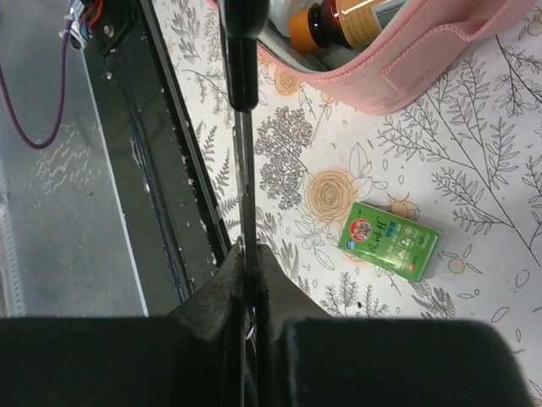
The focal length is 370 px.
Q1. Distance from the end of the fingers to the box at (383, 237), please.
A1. about 12.4 cm

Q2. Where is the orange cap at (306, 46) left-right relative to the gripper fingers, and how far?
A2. right by 3.8 cm

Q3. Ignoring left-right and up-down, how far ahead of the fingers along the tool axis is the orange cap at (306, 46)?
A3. about 17.0 cm

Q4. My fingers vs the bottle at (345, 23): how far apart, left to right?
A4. right by 5.8 cm

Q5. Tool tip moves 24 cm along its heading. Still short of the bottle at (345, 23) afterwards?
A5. no

